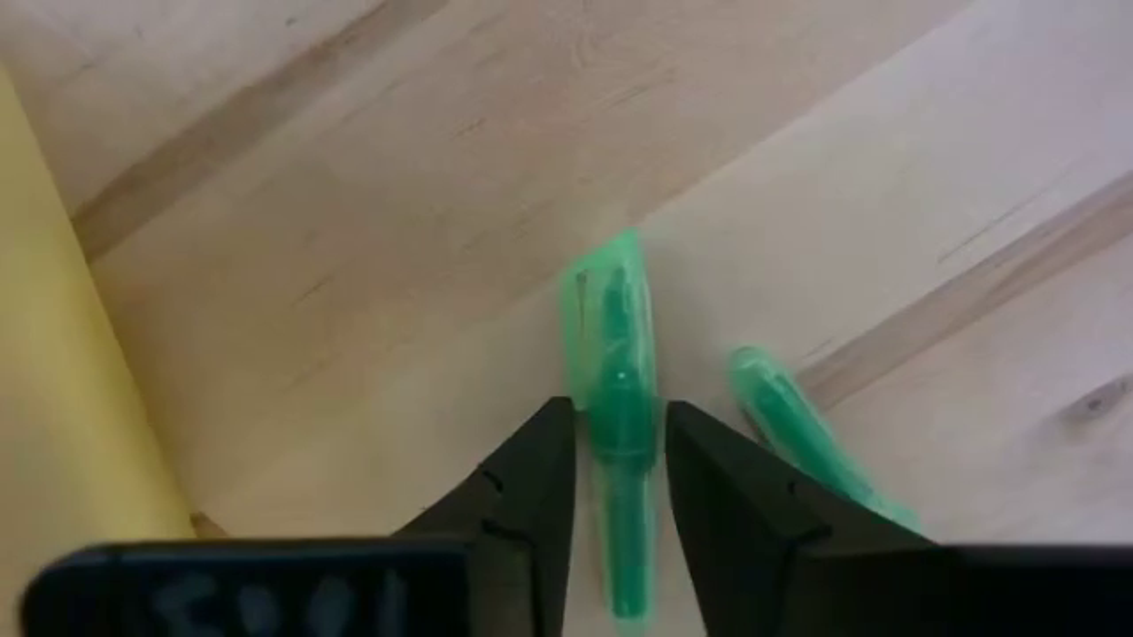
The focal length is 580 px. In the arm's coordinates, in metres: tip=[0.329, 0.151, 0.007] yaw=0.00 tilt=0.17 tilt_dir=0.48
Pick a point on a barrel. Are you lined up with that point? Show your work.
Barrel: pixel (618, 450)
Going straight down, the gripper lands at: (624, 423)
Gap right in the image ~ -0.002 m
Gap up in the image ~ -0.002 m
Image right, in the arm's axes = (cos(yaw), sin(yaw)) = (cos(0.00), sin(0.00)) = (1.000, 0.000)
Image up, in the arm's axes = (-sin(yaw), cos(yaw)) = (0.000, 1.000)
Move = gap right * image right + gap up * image up = -0.002 * (1.000, 0.000) + (-0.002) * (0.000, 1.000) = (-0.002, -0.002) m
Target = tip + move = (0.329, 0.151) + (-0.002, -0.002) = (0.327, 0.149) m
Length of the move = sqrt((-0.002)**2 + (-0.002)**2) = 0.003 m
Lined up (within 0.02 m)? 0.003 < 0.02, so yes
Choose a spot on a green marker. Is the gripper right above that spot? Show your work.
Green marker: pixel (611, 356)
Going straight down, the gripper lands at: (624, 423)
Gap right in the image ~ -0.004 m
Gap up in the image ~ 0.016 m
Image right, in the arm's axes = (cos(yaw), sin(yaw)) = (cos(0.00), sin(0.00)) = (1.000, 0.000)
Image up, in the arm's axes = (-sin(yaw), cos(yaw)) = (0.000, 1.000)
Move = gap right * image right + gap up * image up = -0.004 * (1.000, 0.000) + 0.016 * (0.000, 1.000) = (-0.004, 0.016) m
Target = tip + move = (0.329, 0.151) + (-0.004, 0.016) = (0.325, 0.167) m
Length of the move = sqrt((-0.004)**2 + 0.016**2) = 0.016 m
Lined up (within 0.02 m)? 0.016 < 0.02, so yes
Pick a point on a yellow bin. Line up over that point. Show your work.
Yellow bin: pixel (53, 374)
Going straight down, the gripper lands at: (624, 423)
Gap right in the image ~ -0.091 m
Gap up in the image ~ 0.018 m
Image right, in the arm's axes = (cos(yaw), sin(yaw)) = (cos(0.00), sin(0.00)) = (1.000, 0.000)
Image up, in the arm's axes = (-sin(yaw), cos(yaw)) = (0.000, 1.000)
Move = gap right * image right + gap up * image up = -0.091 * (1.000, 0.000) + 0.018 * (0.000, 1.000) = (-0.091, 0.018) m
Target = tip + move = (0.329, 0.151) + (-0.091, 0.018) = (0.238, 0.169) m
Length of the move = sqrt((-0.091)**2 + 0.018**2) = 0.093 m
Lined up already (within 0.02 m)? 0.093 >= 0.02, so no
